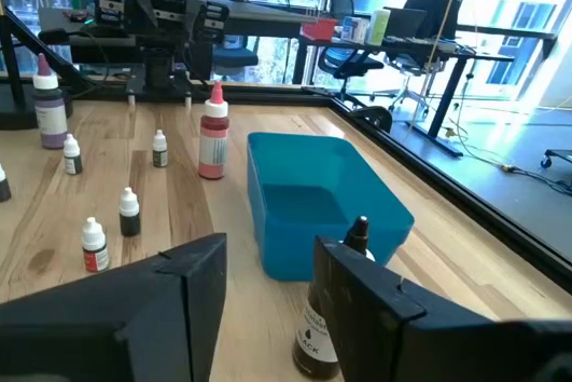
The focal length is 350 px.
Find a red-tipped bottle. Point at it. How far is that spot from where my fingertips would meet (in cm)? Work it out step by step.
Where the fingertips would meet: pixel (275, 249), depth ≈ 10.9 cm
Red-tipped bottle: pixel (214, 119), depth ≈ 40.6 cm
Ahead = object depth − fingertip depth = 40.6 − 10.9 = 29.7 cm
Right of the fingertips ≈ -4.1 cm
Down from the fingertips ≈ -10.0 cm
Straight-line distance = √(ahead² + right² + down²) = √(29.7² + (-4.1)² + (-10.0)²) = 31.6 cm
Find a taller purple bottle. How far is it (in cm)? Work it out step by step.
Pixel: (49, 97)
Opposite edges: (44, 57), (54, 148)
Size in the image = √((54 − 44)² + (148 − 57)²) = 92 px
True size ≈ 11.6 cm
Depth = focal length × true size ÷ size in the image = 350 × 11.6 ÷ 92 = 44.1 cm
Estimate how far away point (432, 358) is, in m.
0.051
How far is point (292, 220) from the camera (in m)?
0.387
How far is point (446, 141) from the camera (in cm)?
305.2
